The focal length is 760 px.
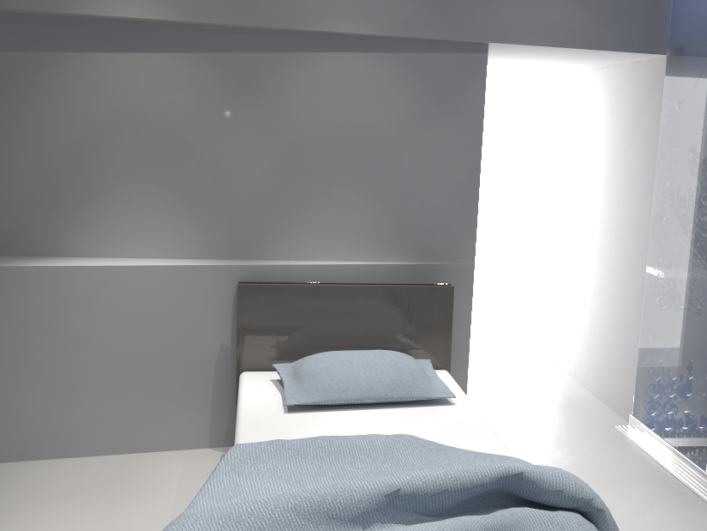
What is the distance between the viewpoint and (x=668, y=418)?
3.76 meters

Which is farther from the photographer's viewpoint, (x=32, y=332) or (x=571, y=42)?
(x=571, y=42)

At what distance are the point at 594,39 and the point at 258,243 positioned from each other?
196 cm

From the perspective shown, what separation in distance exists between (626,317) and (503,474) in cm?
235

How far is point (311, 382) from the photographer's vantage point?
314cm

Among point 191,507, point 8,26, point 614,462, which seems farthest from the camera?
point 614,462

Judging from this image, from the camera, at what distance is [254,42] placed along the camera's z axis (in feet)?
11.7

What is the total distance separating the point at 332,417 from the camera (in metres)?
3.02

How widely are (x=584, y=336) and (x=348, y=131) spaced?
2159 mm

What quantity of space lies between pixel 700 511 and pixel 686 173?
1.56 metres

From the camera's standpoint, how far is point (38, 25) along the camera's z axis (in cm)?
344

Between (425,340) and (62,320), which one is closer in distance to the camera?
(62,320)

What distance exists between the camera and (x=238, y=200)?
3686mm

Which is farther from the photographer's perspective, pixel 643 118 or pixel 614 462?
pixel 643 118

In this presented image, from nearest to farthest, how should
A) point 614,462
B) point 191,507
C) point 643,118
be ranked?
point 191,507 < point 614,462 < point 643,118

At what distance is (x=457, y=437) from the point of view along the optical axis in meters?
2.86

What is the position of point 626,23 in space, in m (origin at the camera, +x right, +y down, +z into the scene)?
(1.38, -1.22, 3.76)

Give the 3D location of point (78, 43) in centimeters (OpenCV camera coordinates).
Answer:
(-124, -101, 348)

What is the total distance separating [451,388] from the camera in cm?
341

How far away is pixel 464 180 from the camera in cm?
380

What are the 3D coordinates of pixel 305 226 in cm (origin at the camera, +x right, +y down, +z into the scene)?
(-24, -19, 375)

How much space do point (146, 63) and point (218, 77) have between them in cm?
33

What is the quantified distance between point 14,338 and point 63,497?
739 millimetres
